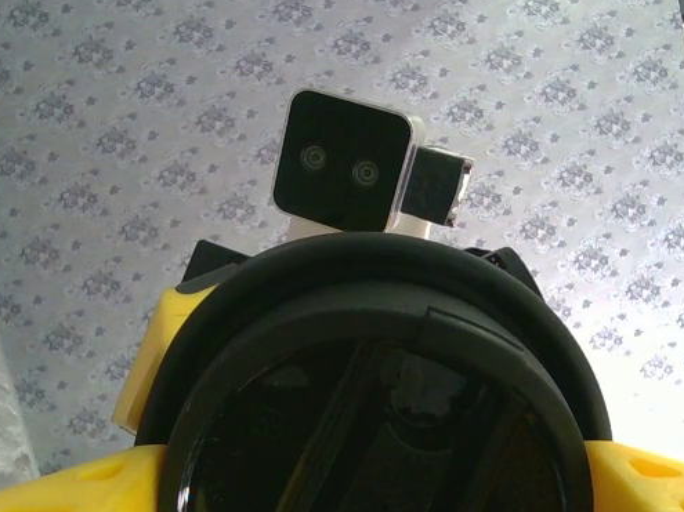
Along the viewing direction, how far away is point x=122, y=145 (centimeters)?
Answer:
70.7
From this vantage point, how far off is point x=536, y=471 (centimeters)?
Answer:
8.0
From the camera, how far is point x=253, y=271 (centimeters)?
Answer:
9.2
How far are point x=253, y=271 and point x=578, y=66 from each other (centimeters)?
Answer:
75.0
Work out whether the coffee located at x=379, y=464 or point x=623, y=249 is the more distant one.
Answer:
point x=623, y=249
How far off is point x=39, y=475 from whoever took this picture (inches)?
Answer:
26.1
